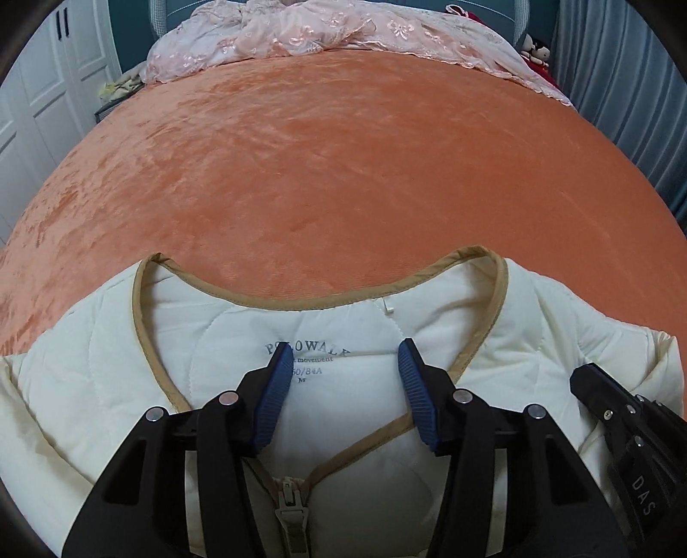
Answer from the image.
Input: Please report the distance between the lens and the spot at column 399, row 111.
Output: Around 26.8 cm
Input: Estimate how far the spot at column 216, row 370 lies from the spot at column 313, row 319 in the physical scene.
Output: Around 5.2 cm
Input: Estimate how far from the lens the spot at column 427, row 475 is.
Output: Around 7.8 cm
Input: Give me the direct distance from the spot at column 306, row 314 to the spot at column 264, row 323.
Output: Around 2.1 cm
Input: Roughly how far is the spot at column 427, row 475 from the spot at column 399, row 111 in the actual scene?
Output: Around 33.9 cm
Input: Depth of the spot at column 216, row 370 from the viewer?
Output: Around 10.5 cm
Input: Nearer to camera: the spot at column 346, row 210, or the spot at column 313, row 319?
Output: The spot at column 313, row 319
